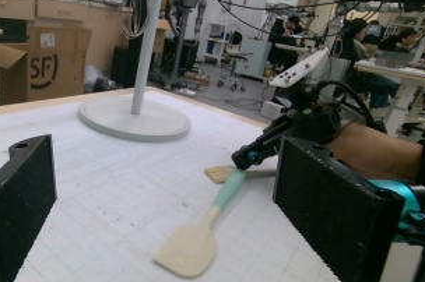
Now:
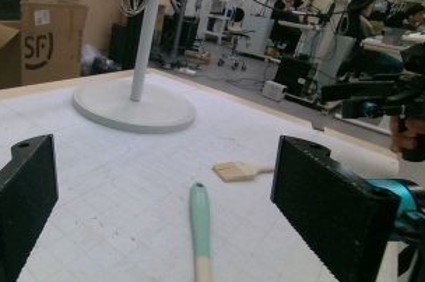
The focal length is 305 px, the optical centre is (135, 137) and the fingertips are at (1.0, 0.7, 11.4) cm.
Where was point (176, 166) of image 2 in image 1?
[171, 169]
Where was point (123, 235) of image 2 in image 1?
[124, 221]
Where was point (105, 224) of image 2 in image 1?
[108, 212]
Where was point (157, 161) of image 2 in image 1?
[154, 164]
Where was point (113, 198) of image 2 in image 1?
[116, 193]
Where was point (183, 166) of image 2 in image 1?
[178, 169]
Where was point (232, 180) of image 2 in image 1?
[222, 181]
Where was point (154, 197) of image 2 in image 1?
[151, 193]
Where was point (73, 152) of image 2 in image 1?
[79, 156]
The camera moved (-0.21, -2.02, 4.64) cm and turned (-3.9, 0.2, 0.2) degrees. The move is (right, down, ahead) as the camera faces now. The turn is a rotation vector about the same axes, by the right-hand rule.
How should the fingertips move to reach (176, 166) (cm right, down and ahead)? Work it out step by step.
Match in image 1: (171, 169)
Lens distortion: small
Corrected for the turn = (171, 169) rotated by (3.9, -0.2, -0.2) degrees = (170, 148)
Parallax in y = 148 − 166 = -18 px
Pixels from centre = 148 − 137 = 11 px
Depth = (focal length × move down − pixels from centre × move ahead) ÷ parallax = (305 × (-2.02) − 11 × 4.64) ÷ (-18) = (-616.1 − 51.04) ÷ (-18) = -667.14 ÷ (-18) = 37.1 cm
Right of the camera = (x − centre x) × depth ÷ focal length = (176 − 135) × 37.1 ÷ 305 = 5.0 cm
Down from the camera = (y − centre y) × depth ÷ focal length = (166 − 137) × 37.1 ÷ 305 = 3.5 cm
From the fingertips = (right, down, depth) − fingertips = (5.0, 3.5, 37.1) − (1.0, 0.7, 11.4) = (4.0, 2.8, 25.7) cm
Is that point where the fingertips would close? no
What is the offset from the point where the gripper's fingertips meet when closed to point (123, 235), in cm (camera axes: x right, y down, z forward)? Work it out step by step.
Match in image 1: (124, 221)
Lens distortion: small
Corrected for the turn = (124, 221) rotated by (3.9, -0.2, -0.2) degrees = (123, 199)
Parallax in y = 199 − 235 = -36 px
Pixels from centre = 199 − 137 = 62 px
Depth = (focal length × move down − pixels from centre × move ahead) ÷ parallax = (305 × (-2.02) − 62 × 4.64) ÷ (-36) = (-616.1 − 287.68) ÷ (-36) = -903.78 ÷ (-36) = 25.1 cm
Right of the camera = (x − centre x) × depth ÷ focal length = (123 − 135) × 25.1 ÷ 305 = -1.0 cm
Down from the camera = (y − centre y) × depth ÷ focal length = (235 − 137) × 25.1 ÷ 305 = 8.1 cm
From the fingertips = (right, down, depth) − fingertips = (-1.0, 8.1, 25.1) − (1.0, 0.7, 11.4) = (-2.0, 7.4, 13.7) cm
Is that point where the fingertips would close? no
